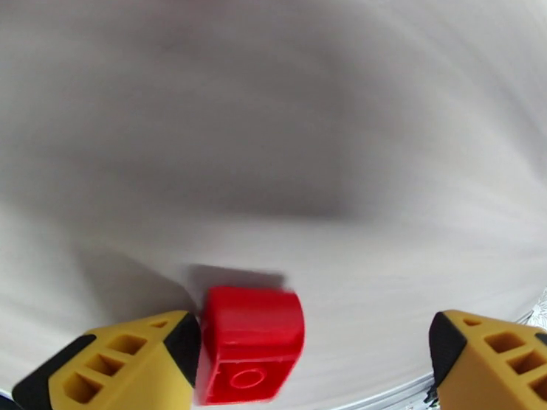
From the end effector fingertips to the thick red lego at (253, 328) it is 2 centimeters.
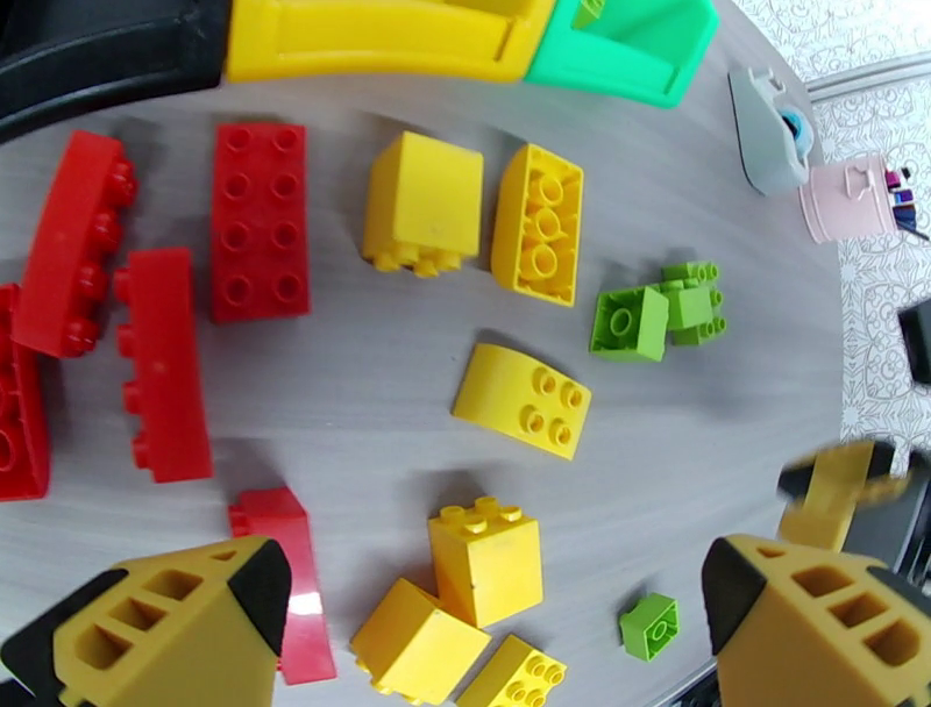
From the end effector fingertips to the small yellow brick at (487, 543) it is 8 centimeters.
